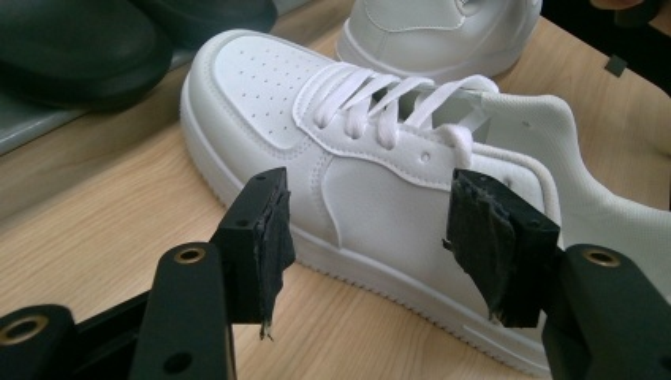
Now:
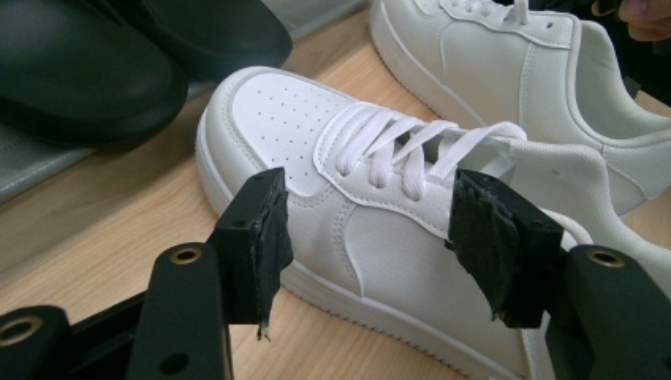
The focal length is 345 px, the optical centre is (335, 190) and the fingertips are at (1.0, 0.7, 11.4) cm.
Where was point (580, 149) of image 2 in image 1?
[547, 99]
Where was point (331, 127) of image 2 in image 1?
[310, 84]
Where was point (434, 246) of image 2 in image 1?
[408, 194]
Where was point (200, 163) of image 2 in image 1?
[184, 124]
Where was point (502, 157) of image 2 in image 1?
[475, 110]
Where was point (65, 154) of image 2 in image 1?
[52, 114]
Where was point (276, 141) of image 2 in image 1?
[256, 98]
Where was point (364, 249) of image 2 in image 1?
[341, 198]
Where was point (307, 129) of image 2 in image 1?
[287, 86]
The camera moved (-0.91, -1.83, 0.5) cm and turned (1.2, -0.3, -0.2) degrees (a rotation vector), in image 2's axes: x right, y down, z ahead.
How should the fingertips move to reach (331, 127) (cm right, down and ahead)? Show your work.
In image 1: (310, 84)
Lens distortion: small
Corrected for the turn = (310, 84) rotated by (-1.2, 0.3, 0.2) degrees = (312, 92)
Disparity in y = 92 - 127 = -35 px
Pixels from centre = 92 - 190 = -98 px
Depth = (focal length × move down - pixels from centre × move ahead) / disparity = (345 × (-1.83) - (-98) × 0.5) / (-35) = (-631.35 - (-49)) / (-35) = -582.35 / (-35) = 16.6 cm
Right of the camera = (x - centre x) × depth / focal length = (331 - 335) × 16.6 / 345 = -0.2 cm
Down from the camera = (y - centre y) × depth / focal length = (127 - 190) × 16.6 / 345 = -3.0 cm
From the fingertips = (right, down, depth) - fingertips = (-0.2, -3.0, 16.6) - (1.0, 0.7, 11.4) = (-1.2, -3.7, 5.2) cm
Between the fingers? no
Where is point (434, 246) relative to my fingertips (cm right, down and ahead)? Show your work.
In image 1: (408, 194)
Lens distortion: small
Corrected for the turn = (408, 194) rotated by (-1.2, 0.3, 0.2) degrees = (410, 201)
Disparity in y = 201 - 246 = -45 px
Pixels from centre = 201 - 190 = 11 px
Depth = (focal length × move down - pixels from centre × move ahead) / disparity = (345 × (-1.83) - 11 × 0.5) / (-45) = (-631.35 - 5.5) / (-45) = -636.85 / (-45) = 14.2 cm
Right of the camera = (x - centre x) × depth / focal length = (434 - 335) × 14.2 / 345 = 4.1 cm
Down from the camera = (y - centre y) × depth / focal length = (246 - 190) × 14.2 / 345 = 2.3 cm
From the fingertips = (right, down, depth) - fingertips = (4.1, 2.3, 14.2) - (1.0, 0.7, 11.4) = (3.1, 1.6, 2.8) cm
Between the fingers? no
